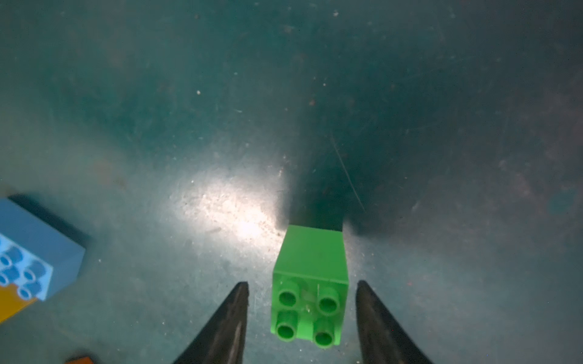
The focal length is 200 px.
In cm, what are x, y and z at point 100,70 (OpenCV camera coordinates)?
(-11.4, -5.9, 11.8)

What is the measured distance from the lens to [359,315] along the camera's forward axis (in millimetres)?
88

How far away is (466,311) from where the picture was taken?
0.123 meters

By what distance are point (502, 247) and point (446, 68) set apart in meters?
0.095

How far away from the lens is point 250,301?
0.469ft

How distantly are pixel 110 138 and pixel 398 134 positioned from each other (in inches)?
6.69

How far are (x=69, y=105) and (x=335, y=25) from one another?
0.164 m

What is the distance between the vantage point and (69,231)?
0.150 meters

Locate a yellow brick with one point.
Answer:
[13, 301]

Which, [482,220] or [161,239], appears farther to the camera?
[161,239]

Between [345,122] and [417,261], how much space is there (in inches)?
3.40

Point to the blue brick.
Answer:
(35, 251)

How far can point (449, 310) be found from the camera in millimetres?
124

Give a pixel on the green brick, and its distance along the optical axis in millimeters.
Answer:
(310,251), 96 millimeters

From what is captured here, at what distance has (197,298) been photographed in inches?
5.85

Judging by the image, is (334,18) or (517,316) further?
(517,316)

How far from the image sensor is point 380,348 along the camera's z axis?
0.223ft

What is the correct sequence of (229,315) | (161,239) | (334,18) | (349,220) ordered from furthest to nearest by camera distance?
(161,239), (349,220), (334,18), (229,315)

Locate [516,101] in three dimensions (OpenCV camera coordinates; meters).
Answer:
(0.103, -0.034, 0.095)

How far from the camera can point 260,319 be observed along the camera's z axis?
0.146 meters
